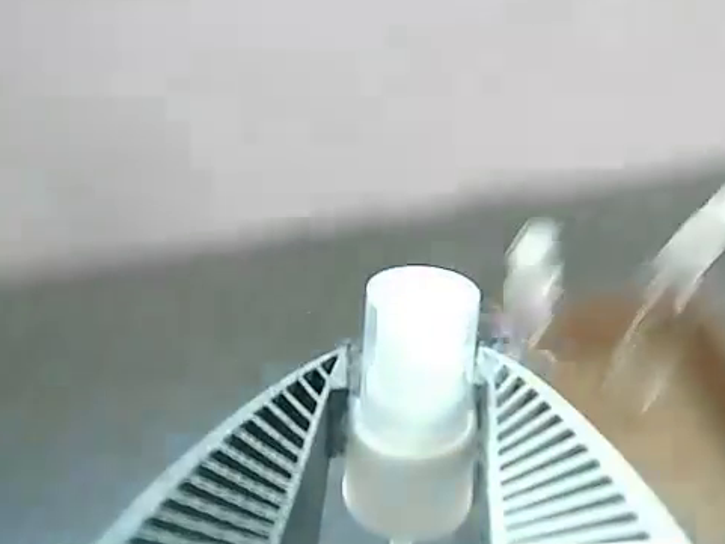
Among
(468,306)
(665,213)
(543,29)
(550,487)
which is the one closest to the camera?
(550,487)

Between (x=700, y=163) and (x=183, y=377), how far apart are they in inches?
16.46

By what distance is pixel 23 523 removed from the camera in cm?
40.3

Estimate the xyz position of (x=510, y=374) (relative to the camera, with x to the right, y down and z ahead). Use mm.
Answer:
(27, 19, 123)

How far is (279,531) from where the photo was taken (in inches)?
3.54

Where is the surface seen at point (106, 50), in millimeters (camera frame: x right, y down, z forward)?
(-162, -140, 435)

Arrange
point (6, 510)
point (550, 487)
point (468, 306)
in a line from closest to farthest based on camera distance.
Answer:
1. point (550, 487)
2. point (468, 306)
3. point (6, 510)

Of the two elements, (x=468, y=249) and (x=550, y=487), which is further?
(x=468, y=249)

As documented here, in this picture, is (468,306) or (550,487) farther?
(468,306)

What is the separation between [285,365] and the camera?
1.487 ft

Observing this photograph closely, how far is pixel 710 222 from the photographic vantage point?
0.312 m

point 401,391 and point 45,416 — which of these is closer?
point 401,391

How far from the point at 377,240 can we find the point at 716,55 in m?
0.271

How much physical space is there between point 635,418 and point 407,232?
0.209m

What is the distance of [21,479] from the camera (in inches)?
16.60

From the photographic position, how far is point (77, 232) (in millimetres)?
538

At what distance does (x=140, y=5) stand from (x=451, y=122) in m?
0.219

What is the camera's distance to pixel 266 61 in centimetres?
44.6

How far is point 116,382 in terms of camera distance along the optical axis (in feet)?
1.512

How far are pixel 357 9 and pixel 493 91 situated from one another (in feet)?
0.372

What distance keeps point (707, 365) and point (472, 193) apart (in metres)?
0.211

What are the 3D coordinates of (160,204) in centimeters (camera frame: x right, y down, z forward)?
(-15.4, -5.2, 52.5)

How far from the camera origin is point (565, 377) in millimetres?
421
